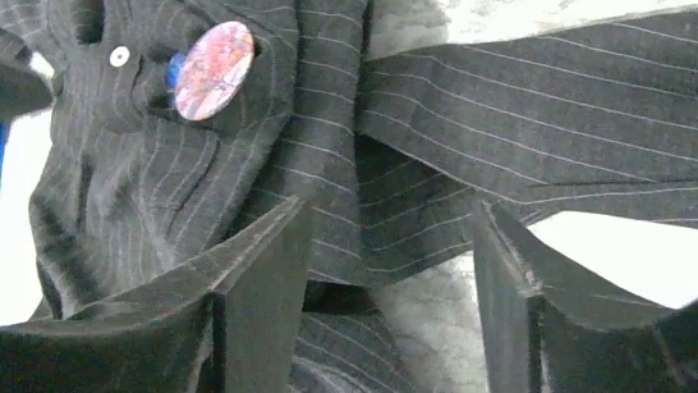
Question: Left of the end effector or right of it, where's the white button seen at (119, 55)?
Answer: left

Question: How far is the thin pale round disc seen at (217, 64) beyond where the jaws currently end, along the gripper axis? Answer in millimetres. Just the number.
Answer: 83

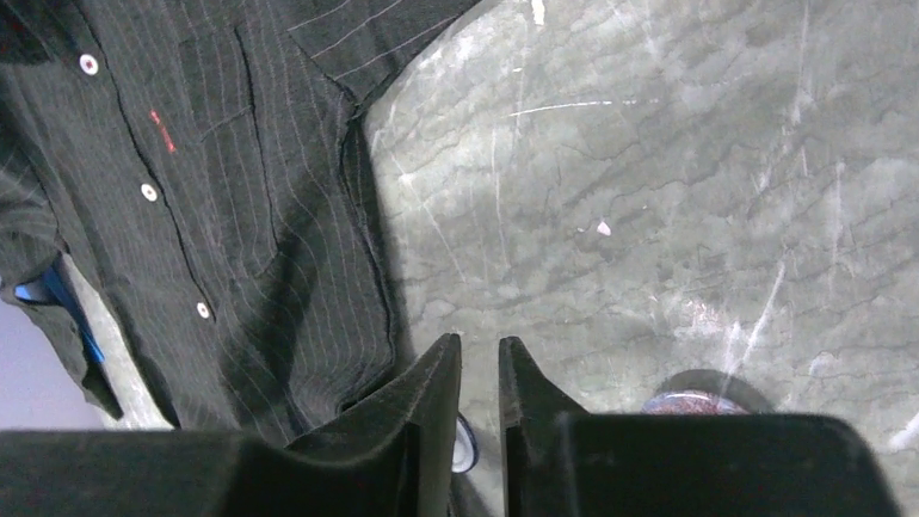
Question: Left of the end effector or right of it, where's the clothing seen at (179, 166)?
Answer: left

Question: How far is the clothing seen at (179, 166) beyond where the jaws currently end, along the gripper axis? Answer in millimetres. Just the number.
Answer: 165

